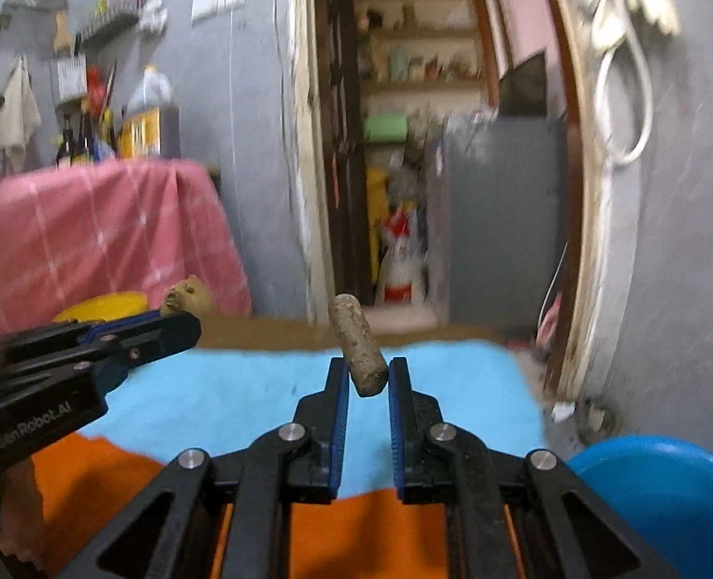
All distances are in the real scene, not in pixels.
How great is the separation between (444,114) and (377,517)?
6.611 ft

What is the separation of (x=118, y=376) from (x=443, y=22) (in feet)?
7.34

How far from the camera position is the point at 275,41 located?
589 mm

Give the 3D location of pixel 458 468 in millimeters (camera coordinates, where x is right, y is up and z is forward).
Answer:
(22, -40, 62)

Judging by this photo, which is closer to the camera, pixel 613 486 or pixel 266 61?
pixel 613 486

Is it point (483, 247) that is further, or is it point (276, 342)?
point (483, 247)

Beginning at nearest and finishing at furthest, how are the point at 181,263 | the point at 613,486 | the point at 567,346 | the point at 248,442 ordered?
the point at 248,442
the point at 613,486
the point at 181,263
the point at 567,346

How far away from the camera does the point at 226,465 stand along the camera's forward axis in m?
0.07

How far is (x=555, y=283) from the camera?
1008mm

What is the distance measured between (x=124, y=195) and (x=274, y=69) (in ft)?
1.47

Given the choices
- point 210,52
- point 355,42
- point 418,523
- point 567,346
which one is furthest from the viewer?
point 355,42

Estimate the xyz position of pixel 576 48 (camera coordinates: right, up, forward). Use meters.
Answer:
(0.531, 0.592, 0.492)

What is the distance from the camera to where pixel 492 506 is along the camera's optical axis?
5.0 cm

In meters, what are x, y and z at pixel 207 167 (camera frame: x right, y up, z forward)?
(-0.369, 0.300, 0.711)

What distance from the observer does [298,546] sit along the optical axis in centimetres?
11.3

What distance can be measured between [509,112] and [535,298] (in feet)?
2.68

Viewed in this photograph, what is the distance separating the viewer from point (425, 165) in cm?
135.0

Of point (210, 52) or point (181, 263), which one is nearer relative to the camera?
point (181, 263)

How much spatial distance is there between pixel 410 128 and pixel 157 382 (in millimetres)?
1758

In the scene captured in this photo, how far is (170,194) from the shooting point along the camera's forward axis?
511 millimetres

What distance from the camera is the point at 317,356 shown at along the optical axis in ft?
0.93

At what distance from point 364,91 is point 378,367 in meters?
1.98

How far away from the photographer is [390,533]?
111 millimetres
